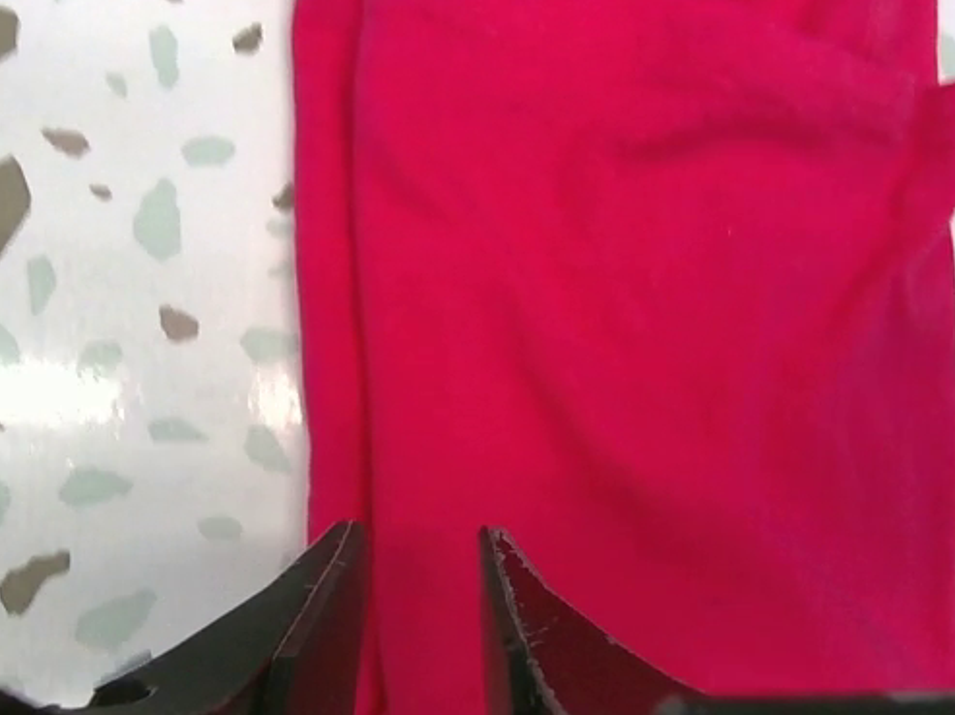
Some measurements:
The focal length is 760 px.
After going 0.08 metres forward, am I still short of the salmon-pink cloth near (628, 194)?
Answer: yes
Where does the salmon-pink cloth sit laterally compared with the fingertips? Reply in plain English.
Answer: Just about 0.061 metres to the right.
